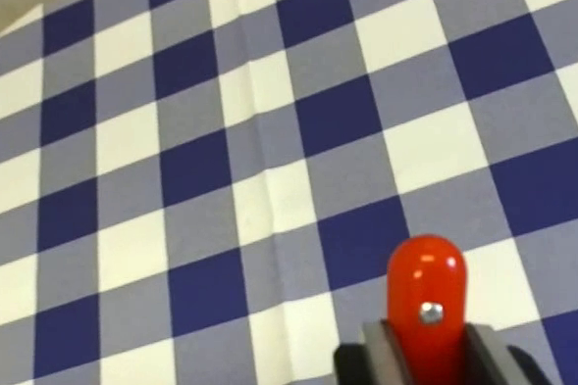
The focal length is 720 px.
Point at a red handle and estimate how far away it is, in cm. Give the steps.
Location: (425, 264)
Edges: (399, 346), (462, 347)
Apparent size = √((462 - 399)² + (347 - 346)²) = 63 px
Physical size ≈ 1.4 cm
Depth = focal length · physical size / apparent size = 720 · 1.4 / 63 = 16.0 cm
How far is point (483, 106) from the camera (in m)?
0.362
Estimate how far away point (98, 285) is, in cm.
41.0
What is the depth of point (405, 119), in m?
0.378
